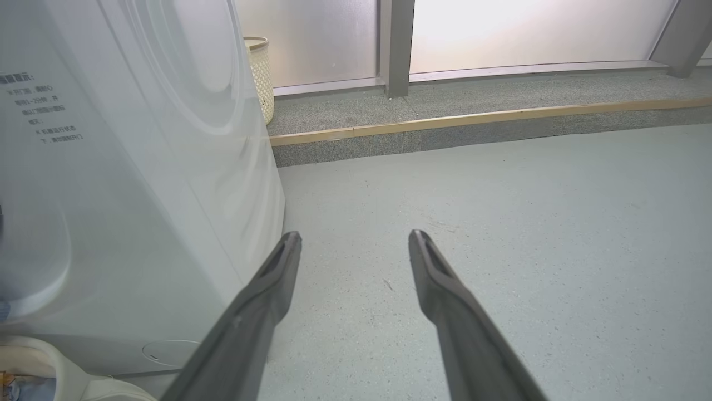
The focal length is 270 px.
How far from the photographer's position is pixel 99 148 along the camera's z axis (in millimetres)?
191

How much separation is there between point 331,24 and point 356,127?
43.1 cm

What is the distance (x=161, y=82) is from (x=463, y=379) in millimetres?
309

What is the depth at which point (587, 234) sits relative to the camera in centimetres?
67.2

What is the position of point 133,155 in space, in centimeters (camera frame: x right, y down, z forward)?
(-16.6, -3.3, 20.4)

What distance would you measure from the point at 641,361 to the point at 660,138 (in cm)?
107.1

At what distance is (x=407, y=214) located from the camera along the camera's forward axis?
76.4cm

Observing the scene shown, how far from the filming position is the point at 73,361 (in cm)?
37.1

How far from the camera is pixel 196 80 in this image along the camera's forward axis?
0.315 m

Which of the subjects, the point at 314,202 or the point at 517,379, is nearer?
the point at 517,379

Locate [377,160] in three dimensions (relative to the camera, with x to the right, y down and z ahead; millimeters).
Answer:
(85, -139, 991)

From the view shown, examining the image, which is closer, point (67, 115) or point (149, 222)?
point (67, 115)

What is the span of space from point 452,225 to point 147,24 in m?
0.697

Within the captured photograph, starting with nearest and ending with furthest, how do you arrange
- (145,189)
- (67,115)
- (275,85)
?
(67,115), (145,189), (275,85)

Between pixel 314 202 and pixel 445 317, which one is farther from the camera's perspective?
pixel 314 202

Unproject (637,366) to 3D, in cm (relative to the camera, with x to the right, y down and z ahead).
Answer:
(47.9, 28.2, 43.1)

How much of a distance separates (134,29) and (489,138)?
1073 millimetres

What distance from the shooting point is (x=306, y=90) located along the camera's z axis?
3.602 feet

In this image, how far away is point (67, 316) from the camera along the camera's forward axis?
305 millimetres

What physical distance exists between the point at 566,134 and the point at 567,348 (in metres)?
0.916

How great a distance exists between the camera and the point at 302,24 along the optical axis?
100.8 cm

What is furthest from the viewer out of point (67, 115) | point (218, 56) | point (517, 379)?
point (218, 56)

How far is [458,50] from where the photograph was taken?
44.87 inches
